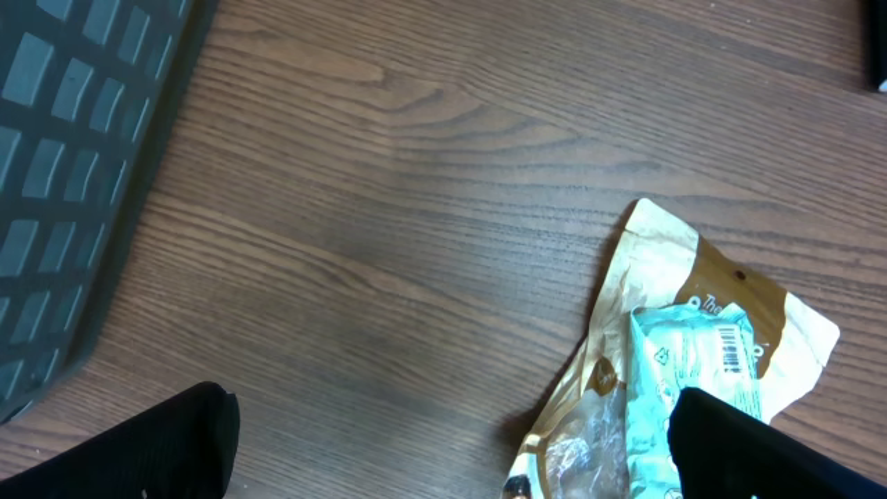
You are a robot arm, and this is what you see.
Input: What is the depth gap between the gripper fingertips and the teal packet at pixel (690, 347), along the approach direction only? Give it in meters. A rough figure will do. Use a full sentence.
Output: The forward distance from the fingertips along the gripper's pointing direction to the teal packet at pixel (690, 347) is 0.12 meters.
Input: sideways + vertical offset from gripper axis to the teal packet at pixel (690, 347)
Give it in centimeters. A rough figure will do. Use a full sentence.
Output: In the end effector's frame, pointing the fingers straight at the teal packet at pixel (690, 347) calls for a shift of 13 centimeters right and 8 centimeters down.
